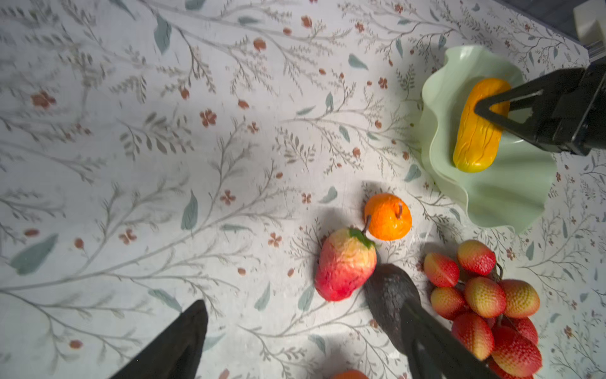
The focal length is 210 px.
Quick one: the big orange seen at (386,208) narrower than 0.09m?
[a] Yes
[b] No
[a] Yes
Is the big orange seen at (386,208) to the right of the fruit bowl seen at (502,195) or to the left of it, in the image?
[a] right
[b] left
[b] left
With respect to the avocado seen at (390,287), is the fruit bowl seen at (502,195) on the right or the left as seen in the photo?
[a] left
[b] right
[b] right
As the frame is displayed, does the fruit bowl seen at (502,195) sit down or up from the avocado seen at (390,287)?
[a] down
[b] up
[b] up
